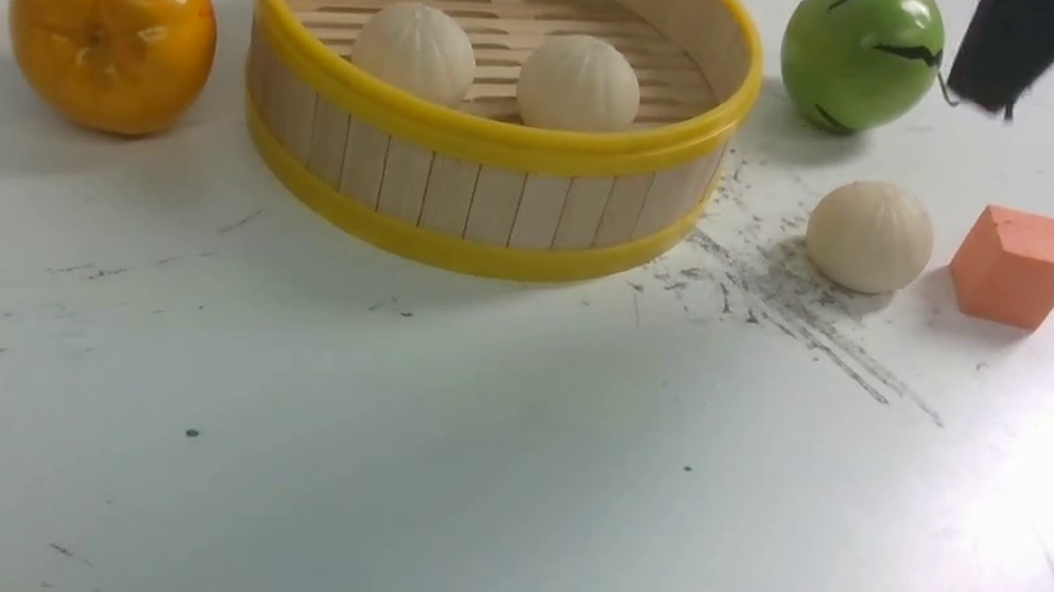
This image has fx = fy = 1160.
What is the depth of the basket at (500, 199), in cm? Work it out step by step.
Real size ≈ 20.5 cm
Edge pixels: (248, 121), (741, 121)
Apparent size = 741 - 248 = 493 px
Depth = focal length × real size / apparent size = 1160 × 20.5 / 493 = 48.2 cm
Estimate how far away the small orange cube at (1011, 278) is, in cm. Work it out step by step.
Real size ≈ 4.8 cm
Edge pixels: (1001, 321), (1028, 213)
Apparent size = √((1028 - 1001)² + (321 - 213)²) = 111 px
Depth = focal length × real size / apparent size = 1160 × 4.8 / 111 = 50.2 cm
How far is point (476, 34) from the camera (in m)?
0.548
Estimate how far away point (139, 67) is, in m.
0.455
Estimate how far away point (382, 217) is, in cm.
46.8
